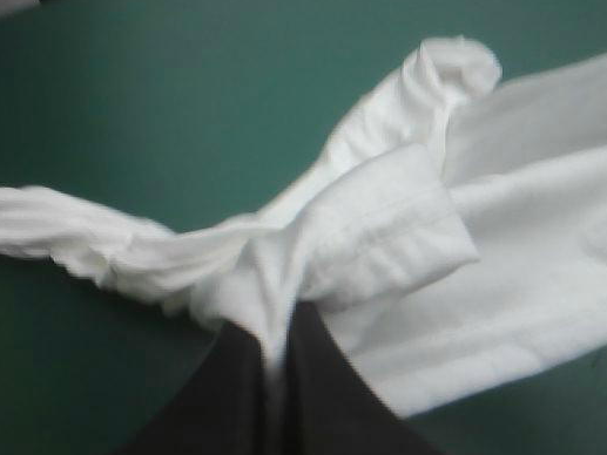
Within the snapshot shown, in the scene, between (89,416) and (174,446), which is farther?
(89,416)

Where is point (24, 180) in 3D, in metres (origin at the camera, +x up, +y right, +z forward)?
(0.042, -0.248, 0.504)

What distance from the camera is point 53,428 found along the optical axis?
17.01 inches

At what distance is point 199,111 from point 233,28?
103mm

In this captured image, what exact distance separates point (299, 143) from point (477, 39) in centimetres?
21.2

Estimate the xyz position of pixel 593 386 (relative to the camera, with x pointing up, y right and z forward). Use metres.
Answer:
(-0.118, 0.216, 0.460)

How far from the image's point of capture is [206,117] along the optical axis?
53.5 cm

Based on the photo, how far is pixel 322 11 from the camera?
1.917ft

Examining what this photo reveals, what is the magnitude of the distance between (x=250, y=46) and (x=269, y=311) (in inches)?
19.73

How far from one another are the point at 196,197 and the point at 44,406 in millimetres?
200

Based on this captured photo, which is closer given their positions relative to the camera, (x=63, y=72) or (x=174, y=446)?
(x=174, y=446)

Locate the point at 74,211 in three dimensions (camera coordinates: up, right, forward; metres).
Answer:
(0.013, -0.185, 0.462)

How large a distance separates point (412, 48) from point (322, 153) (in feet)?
0.50

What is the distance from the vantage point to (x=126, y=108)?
21.08 inches

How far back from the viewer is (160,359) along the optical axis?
1.485ft

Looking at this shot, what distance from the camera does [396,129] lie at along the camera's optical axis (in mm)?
516

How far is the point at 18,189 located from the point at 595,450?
482 millimetres

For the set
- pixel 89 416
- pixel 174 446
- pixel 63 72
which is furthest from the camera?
pixel 63 72

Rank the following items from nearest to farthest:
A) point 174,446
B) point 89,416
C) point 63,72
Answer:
point 174,446 < point 89,416 < point 63,72

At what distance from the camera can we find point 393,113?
0.53 metres

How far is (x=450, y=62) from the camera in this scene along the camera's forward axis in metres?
0.54

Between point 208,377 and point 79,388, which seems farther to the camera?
point 79,388

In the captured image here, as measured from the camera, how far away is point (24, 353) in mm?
451
